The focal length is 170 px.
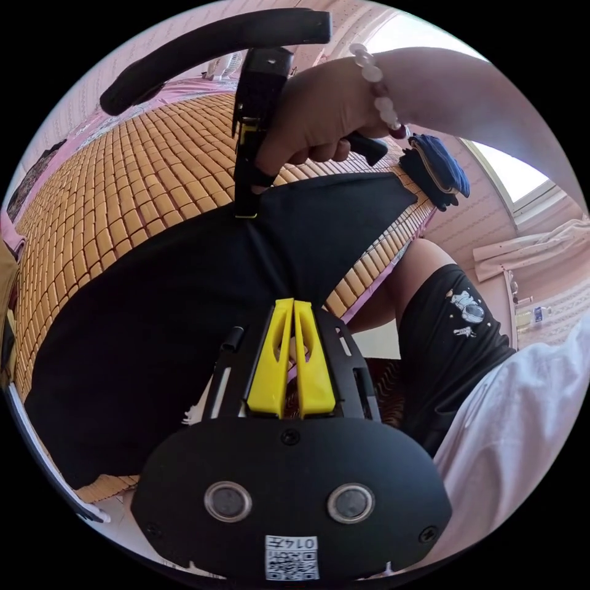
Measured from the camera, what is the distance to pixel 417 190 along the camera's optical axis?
45.9 centimetres

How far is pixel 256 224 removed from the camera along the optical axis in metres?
0.20

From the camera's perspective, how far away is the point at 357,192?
29.9cm

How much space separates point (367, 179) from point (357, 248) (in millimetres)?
239

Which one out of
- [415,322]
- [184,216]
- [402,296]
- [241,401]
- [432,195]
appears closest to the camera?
[241,401]

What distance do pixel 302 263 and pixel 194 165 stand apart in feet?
0.82

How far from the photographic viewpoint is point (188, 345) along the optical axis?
14.4 centimetres

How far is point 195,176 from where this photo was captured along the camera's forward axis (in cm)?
19.8

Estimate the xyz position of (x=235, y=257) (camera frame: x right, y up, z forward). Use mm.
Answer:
(-68, 48, 181)

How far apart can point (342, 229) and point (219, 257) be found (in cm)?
18.1

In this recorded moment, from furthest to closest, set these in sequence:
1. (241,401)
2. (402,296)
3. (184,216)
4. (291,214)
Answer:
1. (402,296)
2. (291,214)
3. (184,216)
4. (241,401)

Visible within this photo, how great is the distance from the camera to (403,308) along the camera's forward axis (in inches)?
12.72

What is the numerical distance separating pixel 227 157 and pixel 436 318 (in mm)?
456

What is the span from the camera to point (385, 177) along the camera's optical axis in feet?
1.25

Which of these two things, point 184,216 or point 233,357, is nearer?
point 233,357

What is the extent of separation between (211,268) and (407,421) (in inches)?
13.41

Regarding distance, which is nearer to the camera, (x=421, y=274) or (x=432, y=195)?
(x=421, y=274)

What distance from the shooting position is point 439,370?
7.63 inches

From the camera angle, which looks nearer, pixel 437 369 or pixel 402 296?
pixel 437 369

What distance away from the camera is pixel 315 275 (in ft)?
0.69

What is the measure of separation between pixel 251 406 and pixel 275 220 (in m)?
0.21

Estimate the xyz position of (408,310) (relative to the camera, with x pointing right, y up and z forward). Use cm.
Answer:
(21.9, -1.8, 29.8)

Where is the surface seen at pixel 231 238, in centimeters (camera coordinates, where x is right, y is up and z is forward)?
(-7.5, 7.3, 18.5)
